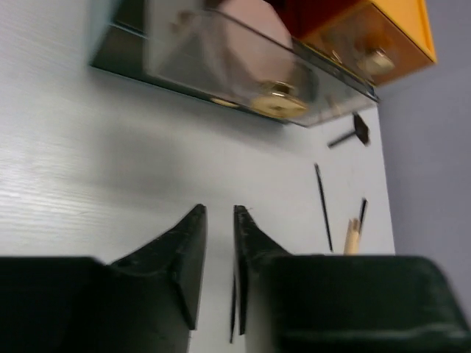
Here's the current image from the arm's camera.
[INFO] side shift to align with the thin black stick at (318,170): 17.2 cm to the right
